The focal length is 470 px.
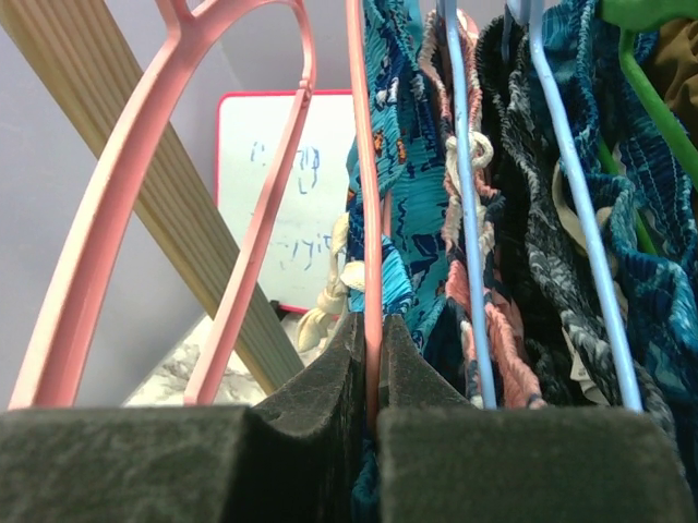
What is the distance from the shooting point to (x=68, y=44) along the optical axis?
24.0cm

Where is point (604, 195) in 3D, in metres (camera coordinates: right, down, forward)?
(0.114, -0.030, 0.200)

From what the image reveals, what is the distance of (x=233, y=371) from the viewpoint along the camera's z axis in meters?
0.676

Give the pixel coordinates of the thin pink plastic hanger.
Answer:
(372, 218)

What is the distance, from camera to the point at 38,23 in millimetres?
228

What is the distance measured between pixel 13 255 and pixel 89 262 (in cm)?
50.5

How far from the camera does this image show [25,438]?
0.116 ft

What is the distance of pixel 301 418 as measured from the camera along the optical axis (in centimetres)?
7.3

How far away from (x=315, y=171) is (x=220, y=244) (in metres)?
0.307

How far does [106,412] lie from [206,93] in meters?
0.744

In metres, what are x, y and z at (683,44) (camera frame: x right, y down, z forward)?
(0.159, -0.104, 0.209)

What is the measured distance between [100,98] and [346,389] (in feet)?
0.781

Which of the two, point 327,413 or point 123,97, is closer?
point 327,413

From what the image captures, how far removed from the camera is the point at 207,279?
35.0 centimetres

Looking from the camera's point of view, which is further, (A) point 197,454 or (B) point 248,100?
(B) point 248,100

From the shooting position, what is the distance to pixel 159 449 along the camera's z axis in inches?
1.33

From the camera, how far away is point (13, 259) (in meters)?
0.562

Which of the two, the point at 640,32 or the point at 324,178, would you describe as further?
the point at 324,178
